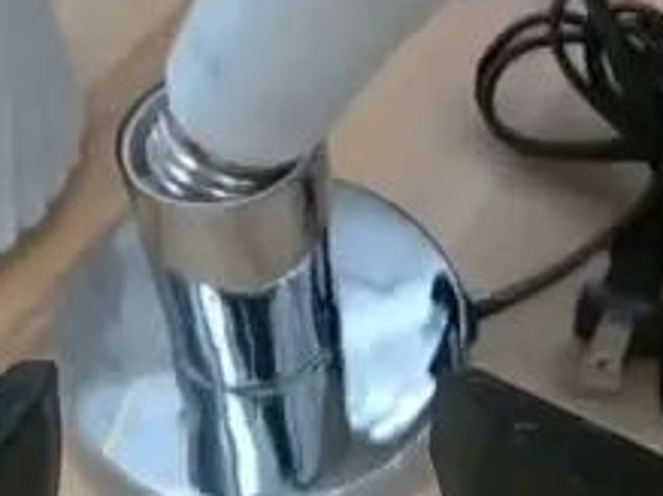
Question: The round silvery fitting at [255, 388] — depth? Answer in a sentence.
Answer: From where the picture was taken, the round silvery fitting at [255, 388] is about 213 mm away.

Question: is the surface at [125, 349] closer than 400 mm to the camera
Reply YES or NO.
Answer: YES

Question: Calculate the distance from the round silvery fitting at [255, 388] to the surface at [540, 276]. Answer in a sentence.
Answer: In the real scene, the round silvery fitting at [255, 388] and the surface at [540, 276] are separated by 83 mm, point to point.

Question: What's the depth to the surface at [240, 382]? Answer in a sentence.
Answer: Along the camera's viewing axis, the surface at [240, 382] is 213 mm out.

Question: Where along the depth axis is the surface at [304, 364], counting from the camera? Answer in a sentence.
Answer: Seen from the camera, the surface at [304, 364] lies at a depth of 214 mm.

